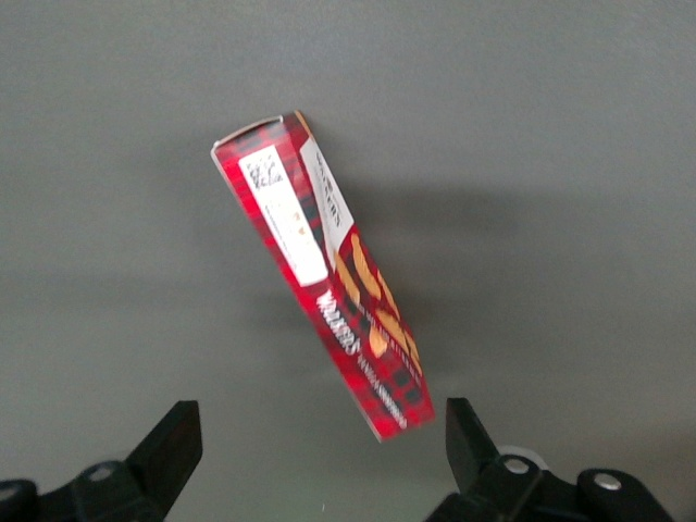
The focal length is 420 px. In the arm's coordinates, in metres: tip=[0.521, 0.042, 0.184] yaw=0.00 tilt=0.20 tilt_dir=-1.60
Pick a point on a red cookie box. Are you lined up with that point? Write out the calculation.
Red cookie box: at (326, 288)
Where the gripper would land: (329, 309)
Offset right in the picture ≈ -0.001 m
Offset up in the picture ≈ 0.013 m
Picture right, in the arm's axes = (cos(yaw), sin(yaw)) = (cos(0.00), sin(0.00)) = (1.000, 0.000)
Picture up, in the arm's axes = (-sin(yaw), cos(yaw)) = (0.000, 1.000)
Move = offset right · picture right + offset up · picture up = -0.001 · (1.000, 0.000) + 0.013 · (0.000, 1.000) = (-0.001, 0.013) m
Goal = tip + move = (0.521, 0.042) + (-0.001, 0.013) = (0.520, 0.055) m
Length of the move = √((-0.001)² + 0.013²) = 0.013 m
Lined up (within 0.02 m)? 0.013 < 0.02, so yes
